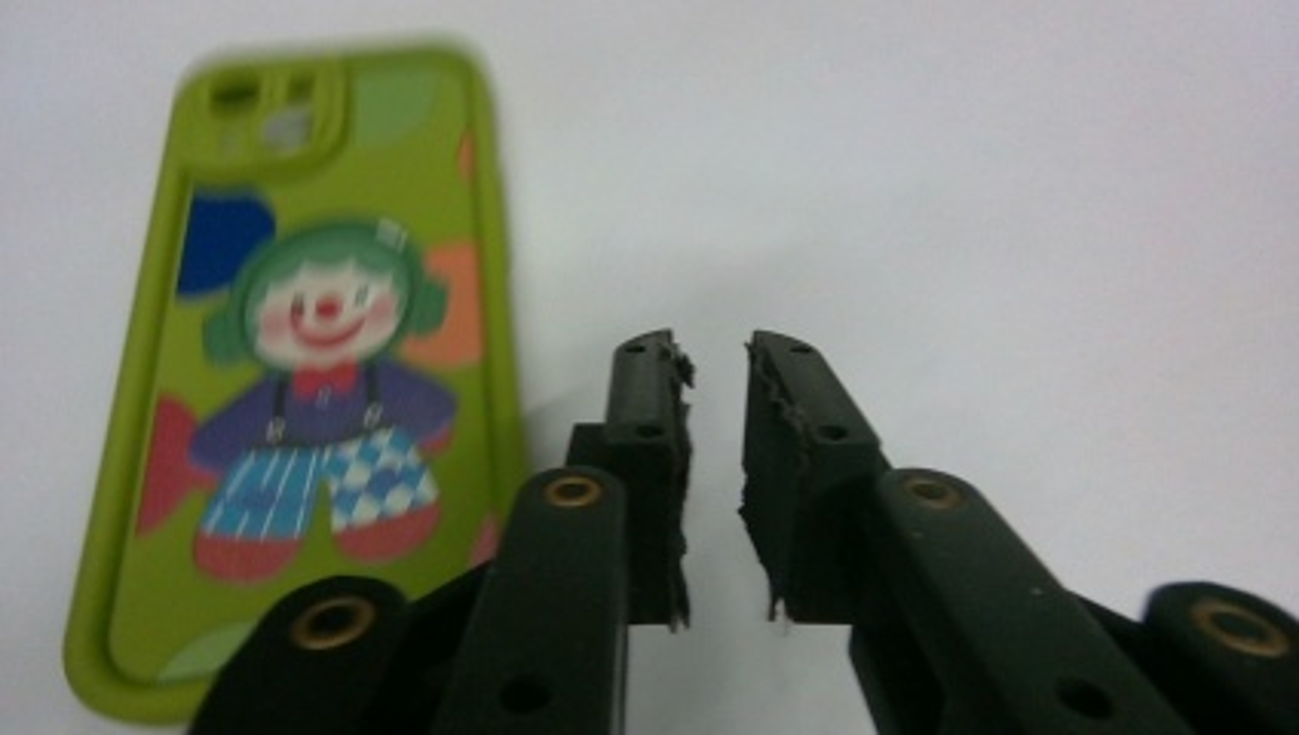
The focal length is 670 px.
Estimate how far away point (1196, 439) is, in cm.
14.1
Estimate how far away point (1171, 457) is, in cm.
13.9
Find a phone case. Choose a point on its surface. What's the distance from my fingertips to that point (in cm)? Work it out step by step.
Where the fingertips would meet: pixel (706, 413), depth ≈ 11.4 cm
Phone case: pixel (314, 451), depth ≈ 12.2 cm
Forward = object depth - fingertip depth = 12.2 - 11.4 = 0.8 cm
Right of the fingertips ≈ -7.2 cm
Down from the fingertips ≈ 0.8 cm
Total distance = √(forward² + right² + down²) = √(0.8² + (-7.2)² + 0.8²) = 7.3 cm
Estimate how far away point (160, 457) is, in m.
0.121
